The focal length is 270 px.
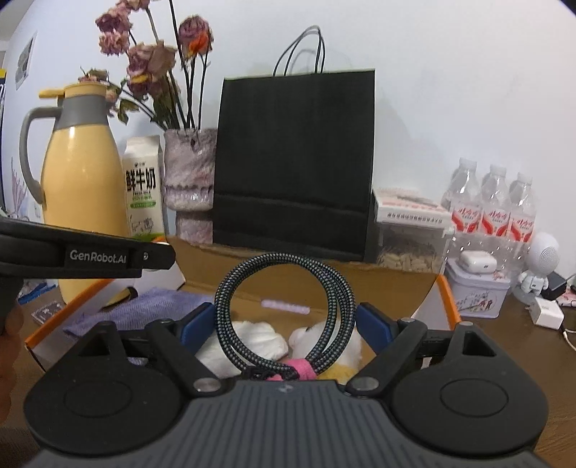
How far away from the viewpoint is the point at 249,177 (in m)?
0.408

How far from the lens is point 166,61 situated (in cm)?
31.6

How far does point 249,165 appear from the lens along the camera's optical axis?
0.402 meters

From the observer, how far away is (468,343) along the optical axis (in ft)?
0.242

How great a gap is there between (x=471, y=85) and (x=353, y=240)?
35.6 centimetres

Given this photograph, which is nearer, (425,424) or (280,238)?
(425,424)

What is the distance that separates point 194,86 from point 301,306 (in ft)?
1.612

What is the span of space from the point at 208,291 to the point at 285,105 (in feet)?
0.920

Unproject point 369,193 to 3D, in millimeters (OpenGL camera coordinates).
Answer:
(110, 64, -345)

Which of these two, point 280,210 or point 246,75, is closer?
point 280,210

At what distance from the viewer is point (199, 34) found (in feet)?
0.827

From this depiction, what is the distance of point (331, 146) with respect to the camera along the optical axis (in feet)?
1.142

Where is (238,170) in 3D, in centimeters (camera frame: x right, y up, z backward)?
(-7.8, 11.2, -41.2)

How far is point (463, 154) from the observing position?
376 millimetres

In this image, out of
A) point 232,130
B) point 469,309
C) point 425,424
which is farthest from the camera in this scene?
point 232,130

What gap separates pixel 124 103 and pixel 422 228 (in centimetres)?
52.6

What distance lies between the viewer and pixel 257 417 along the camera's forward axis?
0.044 metres

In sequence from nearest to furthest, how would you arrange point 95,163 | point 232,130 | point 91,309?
point 91,309
point 95,163
point 232,130

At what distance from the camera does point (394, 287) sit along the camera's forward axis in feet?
0.837

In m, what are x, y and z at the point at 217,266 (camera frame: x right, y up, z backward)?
(-0.082, -0.030, -0.311)

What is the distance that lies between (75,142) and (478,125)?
61.3 centimetres

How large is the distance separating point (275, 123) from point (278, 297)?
248 millimetres

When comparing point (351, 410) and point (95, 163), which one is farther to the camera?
point (95, 163)
